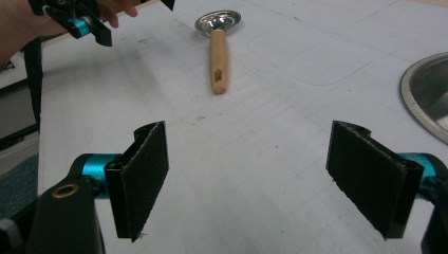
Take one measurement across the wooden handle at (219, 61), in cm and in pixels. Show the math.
Actual size ≈ 2.0 cm
Opposite edges: (210, 61), (227, 61)
Size in pixels = 227 − 210 = 17 px
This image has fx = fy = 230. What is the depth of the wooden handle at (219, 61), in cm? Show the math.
Depth = focal length × actual size / size in pixels = 230 × 2.0 / 17 = 27.1 cm
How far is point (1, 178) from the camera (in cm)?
32.6
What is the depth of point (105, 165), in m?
0.069
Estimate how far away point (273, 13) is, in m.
0.375
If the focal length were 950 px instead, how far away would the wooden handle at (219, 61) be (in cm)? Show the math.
Depth = focal length × actual size / size in pixels = 950 × 2.0 / 17 = 111.8 cm
